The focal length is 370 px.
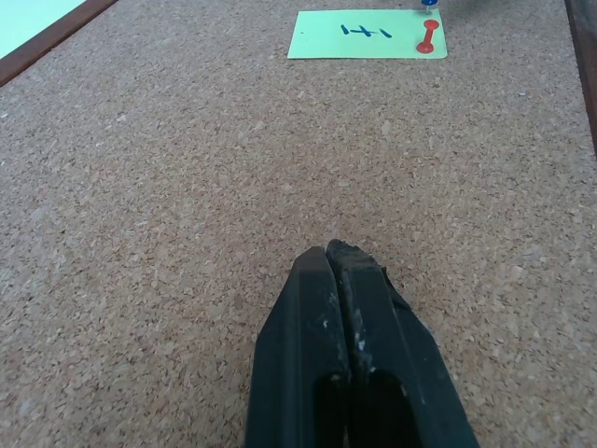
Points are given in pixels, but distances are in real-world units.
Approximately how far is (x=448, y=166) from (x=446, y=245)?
33 mm

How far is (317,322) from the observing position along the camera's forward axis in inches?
2.51

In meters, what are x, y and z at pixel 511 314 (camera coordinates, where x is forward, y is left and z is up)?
(0.094, -0.055, -0.023)

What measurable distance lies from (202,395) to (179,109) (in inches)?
4.64

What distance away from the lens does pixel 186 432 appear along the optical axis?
0.084 meters

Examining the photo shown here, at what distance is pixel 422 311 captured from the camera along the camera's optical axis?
0.096 metres

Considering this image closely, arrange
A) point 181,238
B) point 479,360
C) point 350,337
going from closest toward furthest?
point 350,337, point 479,360, point 181,238

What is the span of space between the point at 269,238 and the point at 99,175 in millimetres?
74

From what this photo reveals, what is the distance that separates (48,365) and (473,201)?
0.432ft

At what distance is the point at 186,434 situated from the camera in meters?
0.084

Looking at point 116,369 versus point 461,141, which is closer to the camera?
point 116,369

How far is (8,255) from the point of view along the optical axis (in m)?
0.119

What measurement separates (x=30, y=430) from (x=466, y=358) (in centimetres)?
10.7

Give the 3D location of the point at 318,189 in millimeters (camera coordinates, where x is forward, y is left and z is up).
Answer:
(124, -7, 12)

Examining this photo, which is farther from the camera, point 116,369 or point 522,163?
point 522,163

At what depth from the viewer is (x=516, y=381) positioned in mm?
85

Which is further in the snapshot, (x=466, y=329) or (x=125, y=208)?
(x=125, y=208)

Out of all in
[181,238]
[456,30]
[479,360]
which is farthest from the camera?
[456,30]

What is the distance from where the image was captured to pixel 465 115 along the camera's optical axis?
0.140 metres

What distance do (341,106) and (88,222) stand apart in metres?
0.104

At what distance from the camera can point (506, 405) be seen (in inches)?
3.23

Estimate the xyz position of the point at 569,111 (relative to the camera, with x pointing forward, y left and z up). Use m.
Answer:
(0.137, -0.103, 0.044)

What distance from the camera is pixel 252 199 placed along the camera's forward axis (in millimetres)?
124
